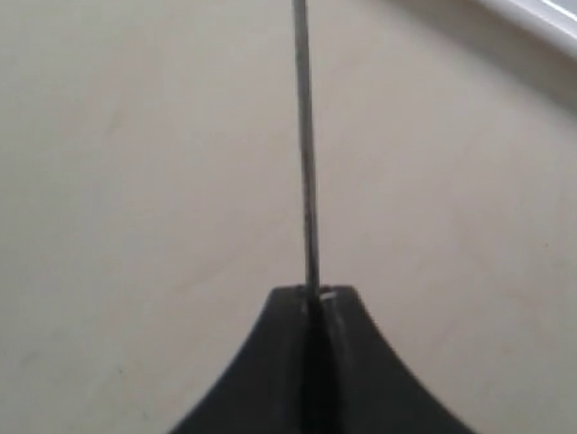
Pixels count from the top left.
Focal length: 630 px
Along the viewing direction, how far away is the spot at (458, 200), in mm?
About 214 mm
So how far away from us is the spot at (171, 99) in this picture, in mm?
About 237 mm
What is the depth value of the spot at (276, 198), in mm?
About 222 mm
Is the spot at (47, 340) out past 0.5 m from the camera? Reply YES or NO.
NO
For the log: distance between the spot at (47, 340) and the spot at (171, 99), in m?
About 0.093 m
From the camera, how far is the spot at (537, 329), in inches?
About 7.9 in
